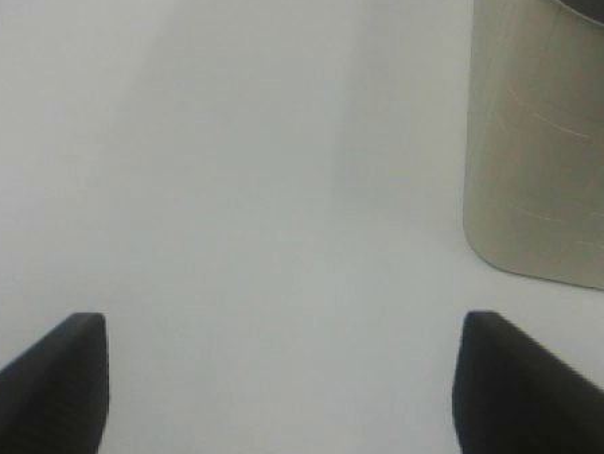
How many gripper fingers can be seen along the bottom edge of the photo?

Two gripper fingers can be seen.

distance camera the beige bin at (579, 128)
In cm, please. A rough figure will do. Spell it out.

Thirty-one centimetres.

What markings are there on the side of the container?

Faint thin lines run across its otherwise plain side.

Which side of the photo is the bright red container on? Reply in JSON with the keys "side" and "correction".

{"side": "right", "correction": "The container is a dull beige or greenish grey, not bright red."}

